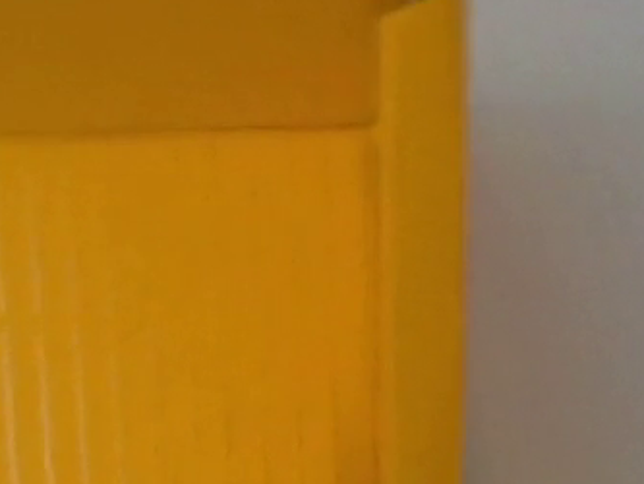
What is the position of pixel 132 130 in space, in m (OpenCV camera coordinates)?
(-0.023, -0.014, 0.101)

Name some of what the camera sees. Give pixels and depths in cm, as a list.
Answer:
- paper box (87,347): 10.1 cm

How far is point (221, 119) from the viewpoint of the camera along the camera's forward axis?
99mm

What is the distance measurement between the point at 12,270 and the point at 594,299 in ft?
0.241

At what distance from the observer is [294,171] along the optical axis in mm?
97

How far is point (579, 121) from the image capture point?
87 mm

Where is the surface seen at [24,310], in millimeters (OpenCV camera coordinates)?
(-38, 9, 102)

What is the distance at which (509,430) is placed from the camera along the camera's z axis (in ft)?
0.285

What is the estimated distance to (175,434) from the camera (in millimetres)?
99

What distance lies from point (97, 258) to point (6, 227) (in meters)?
0.012

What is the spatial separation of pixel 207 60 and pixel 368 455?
53 mm

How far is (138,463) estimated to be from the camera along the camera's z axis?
9.9cm

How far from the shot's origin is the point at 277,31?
0.314 feet

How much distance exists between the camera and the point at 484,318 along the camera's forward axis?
0.088 metres
